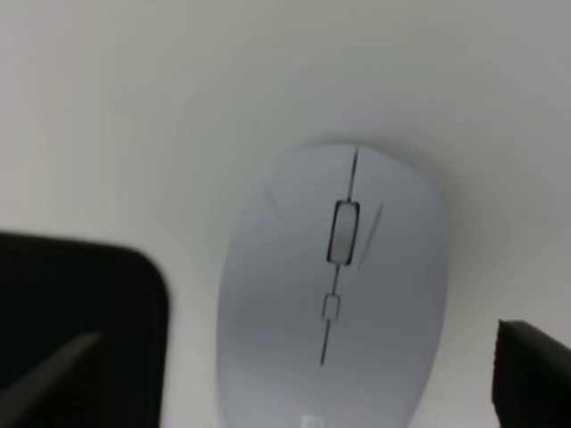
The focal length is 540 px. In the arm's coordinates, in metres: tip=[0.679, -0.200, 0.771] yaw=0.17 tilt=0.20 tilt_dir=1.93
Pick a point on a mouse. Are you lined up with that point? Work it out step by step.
Mouse: pixel (332, 289)
Going straight down, the gripper lands at: (304, 295)
Error right in the picture ≈ 0.008 m
Error up in the picture ≈ 0.002 m
Picture right, in the arm's axes = (cos(yaw), sin(yaw)) = (cos(0.17), sin(0.17)) = (0.986, 0.169)
Picture up, in the arm's axes = (-sin(yaw), cos(yaw)) = (-0.169, 0.986)
Move = error right × picture right + error up × picture up = 0.008 × (0.986, 0.169) + 0.002 × (-0.169, 0.986) = (0.008, 0.003) m
New position = tip + move = (0.679, -0.200) + (0.008, 0.003) = (0.687, -0.197) m
Distance to move = √(0.008² + 0.003²) = 0.009 m
Lined up (within 0.02 m)? 0.009 < 0.02, so yes
